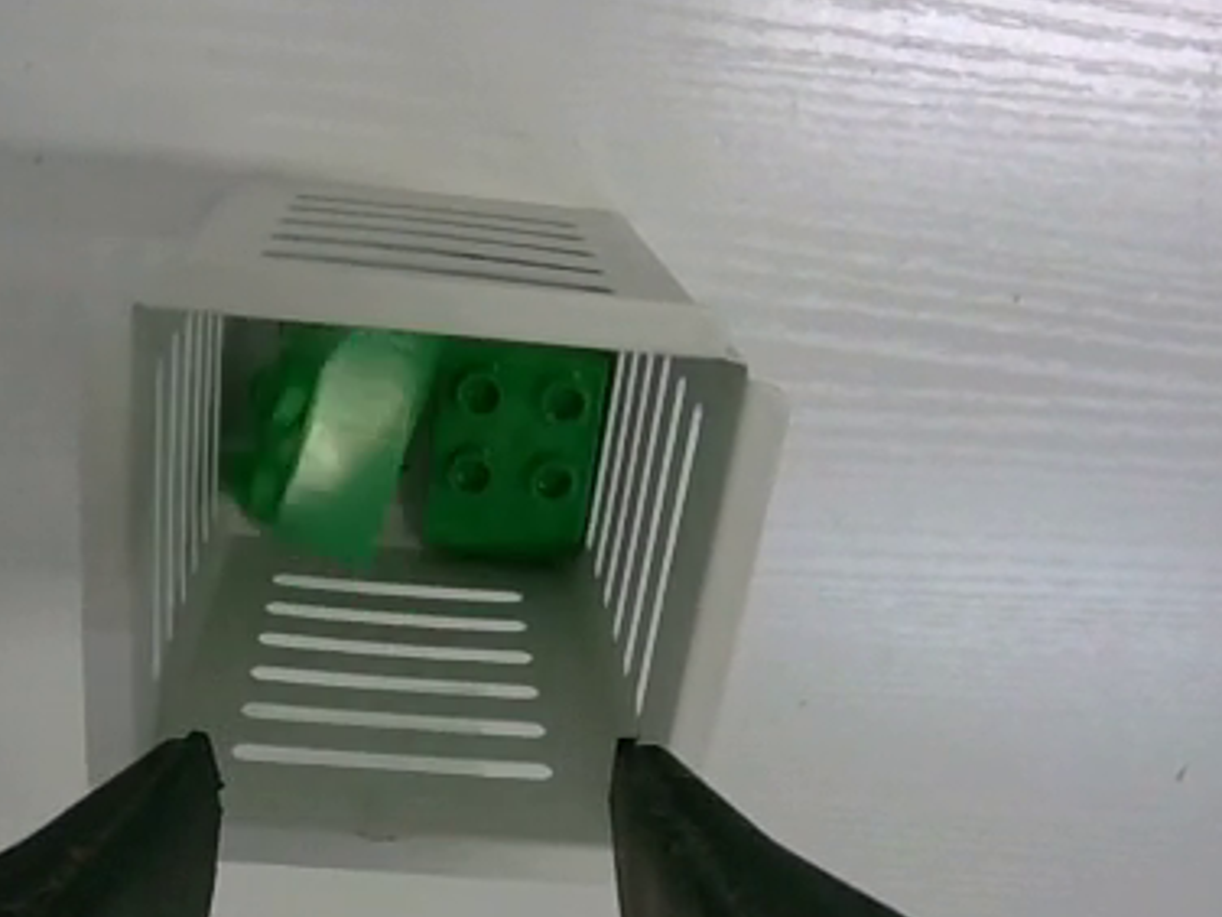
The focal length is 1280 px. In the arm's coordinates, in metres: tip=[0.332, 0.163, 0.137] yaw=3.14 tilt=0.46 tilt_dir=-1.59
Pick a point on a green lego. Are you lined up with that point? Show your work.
Green lego: pixel (342, 398)
Where the gripper would land: (425, 482)
Error right in the image ≈ -0.014 m
Error up in the image ≈ 0.022 m
Image right, in the arm's axes = (cos(yaw), sin(yaw)) = (cos(3.14), sin(3.14)) = (-1.000, 0.002)
Image up, in the arm's axes = (-sin(yaw), cos(yaw)) = (-0.002, -1.000)
Move = error right × image right + error up × image up = -0.014 × (-1.000, 0.002) + 0.022 × (-0.002, -1.000) = (0.014, -0.022) m
New position = tip + move = (0.332, 0.163) + (0.014, -0.022) = (0.346, 0.141) m
Length of the move = √(0.014² + (-0.022)²) = 0.026 m
Lined up (within 0.02 m)? 0.026 ≥ 0.02, so no
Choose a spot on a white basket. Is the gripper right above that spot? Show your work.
White basket: pixel (424, 713)
Where the gripper would land: (425, 482)
Error right in the image ≈ 0.000 m
Error up in the image ≈ -0.025 m
Image right, in the arm's axes = (cos(yaw), sin(yaw)) = (cos(3.14), sin(3.14)) = (-1.000, 0.002)
Image up, in the arm's axes = (-sin(yaw), cos(yaw)) = (-0.002, -1.000)
Move = error right × image right + error up × image up = 0.000 × (-1.000, 0.002) + (-0.025) × (-0.002, -1.000) = (0.000, 0.025) m
New position = tip + move = (0.332, 0.163) + (0.000, 0.025) = (0.332, 0.188) m
Length of the move = √(0.000² + 0.025²) = 0.025 m
Lined up (within 0.02 m)? 0.025 ≥ 0.02, so no
